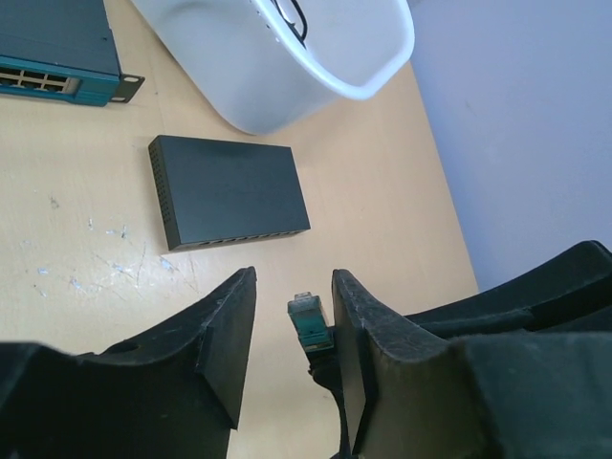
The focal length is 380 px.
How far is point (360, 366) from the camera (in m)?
0.073
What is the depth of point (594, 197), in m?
0.635
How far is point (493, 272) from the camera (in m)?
0.761
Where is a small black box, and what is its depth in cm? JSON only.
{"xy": [224, 191], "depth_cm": 35.4}
